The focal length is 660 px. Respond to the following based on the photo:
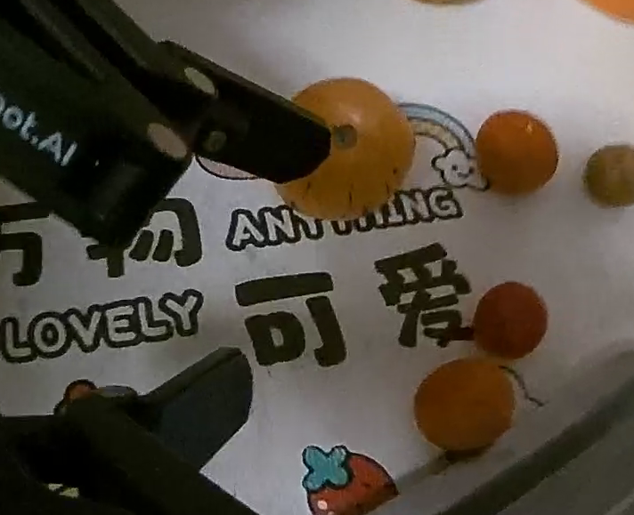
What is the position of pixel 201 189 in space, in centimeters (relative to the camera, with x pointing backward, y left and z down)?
(-23.3, 4.1, -2.3)

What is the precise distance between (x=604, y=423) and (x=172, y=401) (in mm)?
162

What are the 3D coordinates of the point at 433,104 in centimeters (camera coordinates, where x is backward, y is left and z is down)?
(-27.5, -4.9, -6.5)

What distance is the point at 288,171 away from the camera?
0.158m

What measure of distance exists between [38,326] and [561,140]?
0.225m

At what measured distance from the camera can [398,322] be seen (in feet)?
0.727

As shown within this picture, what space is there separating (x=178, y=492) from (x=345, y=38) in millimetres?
246

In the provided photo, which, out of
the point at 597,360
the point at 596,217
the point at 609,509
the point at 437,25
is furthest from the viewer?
the point at 437,25

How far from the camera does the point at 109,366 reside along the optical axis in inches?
7.73

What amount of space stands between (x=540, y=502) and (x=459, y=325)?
0.220 feet

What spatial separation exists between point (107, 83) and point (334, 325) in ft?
0.451

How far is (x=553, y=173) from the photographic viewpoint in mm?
246

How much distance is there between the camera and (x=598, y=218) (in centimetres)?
26.0

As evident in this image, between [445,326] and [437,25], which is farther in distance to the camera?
[437,25]

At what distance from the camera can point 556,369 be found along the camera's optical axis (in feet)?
0.727

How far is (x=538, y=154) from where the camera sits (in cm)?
24.1

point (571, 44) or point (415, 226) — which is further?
point (571, 44)

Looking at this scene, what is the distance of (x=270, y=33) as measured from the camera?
0.276m

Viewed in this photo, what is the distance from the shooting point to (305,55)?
0.273m

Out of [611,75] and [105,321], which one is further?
[611,75]

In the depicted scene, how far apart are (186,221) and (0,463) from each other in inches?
6.23

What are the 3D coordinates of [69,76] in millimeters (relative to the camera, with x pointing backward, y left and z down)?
(-88, 36, -25)

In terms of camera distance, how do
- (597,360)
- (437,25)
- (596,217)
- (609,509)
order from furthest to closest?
(437,25) → (596,217) → (597,360) → (609,509)
